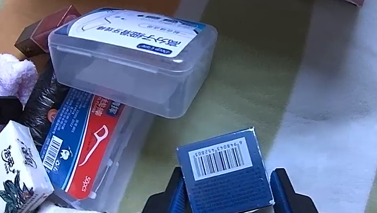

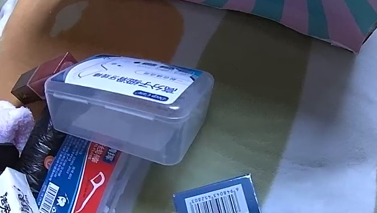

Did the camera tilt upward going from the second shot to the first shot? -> no
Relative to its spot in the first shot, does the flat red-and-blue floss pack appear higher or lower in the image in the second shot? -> lower
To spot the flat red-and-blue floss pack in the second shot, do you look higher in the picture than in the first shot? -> no
